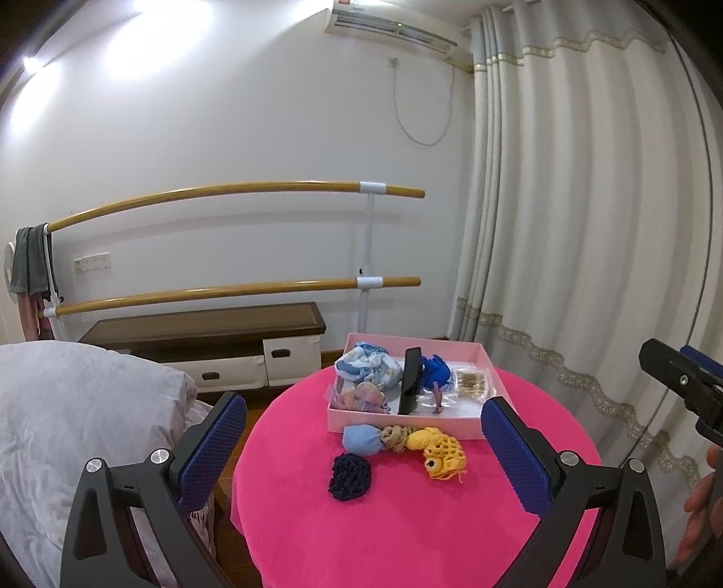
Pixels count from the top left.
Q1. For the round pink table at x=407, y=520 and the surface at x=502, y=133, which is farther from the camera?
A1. The surface at x=502, y=133 is the more distant one.

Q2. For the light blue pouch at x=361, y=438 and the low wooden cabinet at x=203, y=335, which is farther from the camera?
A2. The low wooden cabinet is the more distant one.

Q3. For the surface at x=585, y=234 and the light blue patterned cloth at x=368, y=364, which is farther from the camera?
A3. The surface at x=585, y=234 is the more distant one.

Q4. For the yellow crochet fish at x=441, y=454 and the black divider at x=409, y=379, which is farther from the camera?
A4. The black divider is the more distant one.

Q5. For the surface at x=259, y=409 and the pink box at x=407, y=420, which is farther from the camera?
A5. The surface at x=259, y=409 is the more distant one.

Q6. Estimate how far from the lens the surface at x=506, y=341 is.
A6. 54.7 in or so.

